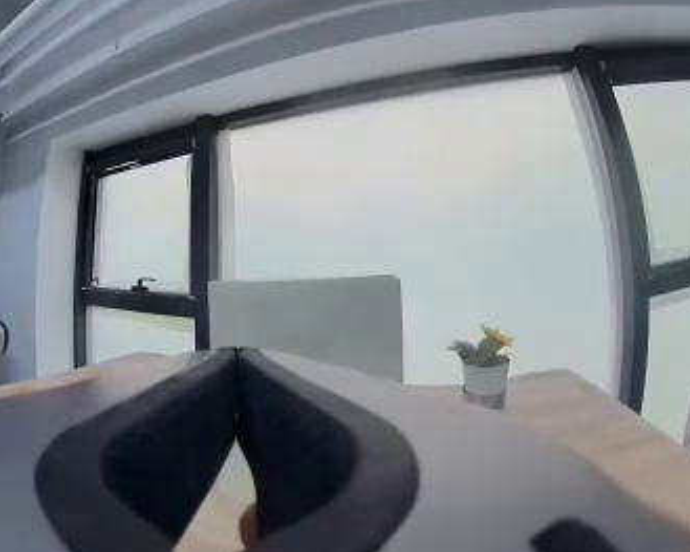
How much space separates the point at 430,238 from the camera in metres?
1.251

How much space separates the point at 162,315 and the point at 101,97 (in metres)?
1.177

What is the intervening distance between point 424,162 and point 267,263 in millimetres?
767

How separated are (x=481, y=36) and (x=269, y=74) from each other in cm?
79.4

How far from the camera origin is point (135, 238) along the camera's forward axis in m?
1.454

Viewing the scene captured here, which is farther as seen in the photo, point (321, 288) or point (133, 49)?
point (133, 49)

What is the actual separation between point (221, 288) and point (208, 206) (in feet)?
3.404

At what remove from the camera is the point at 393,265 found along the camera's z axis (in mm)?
1277

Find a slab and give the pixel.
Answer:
(305, 328)

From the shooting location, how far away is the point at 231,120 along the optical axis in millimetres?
1292

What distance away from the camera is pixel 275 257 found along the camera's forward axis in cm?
135.0

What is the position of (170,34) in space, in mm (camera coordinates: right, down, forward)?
(-675, -998, 927)

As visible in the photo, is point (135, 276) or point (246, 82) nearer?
point (246, 82)

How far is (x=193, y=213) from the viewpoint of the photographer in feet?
4.258

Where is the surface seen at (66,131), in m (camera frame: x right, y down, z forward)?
(-1.472, -0.727, 1.137)

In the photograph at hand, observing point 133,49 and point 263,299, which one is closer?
point 263,299

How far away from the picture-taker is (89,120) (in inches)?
43.46

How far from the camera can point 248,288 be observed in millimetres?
393
